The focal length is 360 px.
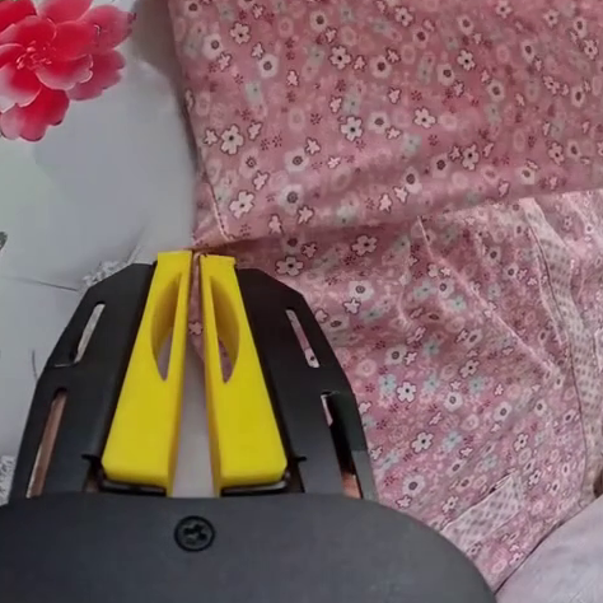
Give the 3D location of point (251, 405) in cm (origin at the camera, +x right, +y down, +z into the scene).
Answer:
(-1.0, 2.3, 7.6)

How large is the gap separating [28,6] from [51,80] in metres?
0.079

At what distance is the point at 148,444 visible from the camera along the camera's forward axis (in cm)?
6.3

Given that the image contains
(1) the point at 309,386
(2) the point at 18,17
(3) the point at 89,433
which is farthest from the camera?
(2) the point at 18,17

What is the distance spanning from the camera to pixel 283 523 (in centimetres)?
5.4

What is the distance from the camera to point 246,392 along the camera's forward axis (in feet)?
0.258

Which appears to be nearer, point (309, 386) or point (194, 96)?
point (309, 386)

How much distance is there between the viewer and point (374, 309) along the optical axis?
182mm

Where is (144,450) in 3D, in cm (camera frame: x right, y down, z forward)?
(-2.9, 3.0, 6.2)

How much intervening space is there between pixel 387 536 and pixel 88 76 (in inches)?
9.34

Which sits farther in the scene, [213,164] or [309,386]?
[213,164]

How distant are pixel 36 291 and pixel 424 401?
0.216m

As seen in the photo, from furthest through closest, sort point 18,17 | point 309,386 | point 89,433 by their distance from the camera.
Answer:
point 18,17 > point 309,386 > point 89,433

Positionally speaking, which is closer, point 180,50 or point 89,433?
point 89,433

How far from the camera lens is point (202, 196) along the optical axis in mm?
162

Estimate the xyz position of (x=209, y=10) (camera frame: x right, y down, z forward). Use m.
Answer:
(-0.041, -0.160, 0.151)

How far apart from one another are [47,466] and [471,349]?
0.218m

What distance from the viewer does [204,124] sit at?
6.32 inches

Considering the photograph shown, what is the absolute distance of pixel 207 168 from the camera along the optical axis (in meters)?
0.161

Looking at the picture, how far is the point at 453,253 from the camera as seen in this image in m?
0.206

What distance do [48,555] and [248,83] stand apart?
0.200m

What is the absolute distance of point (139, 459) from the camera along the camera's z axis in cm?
6.0
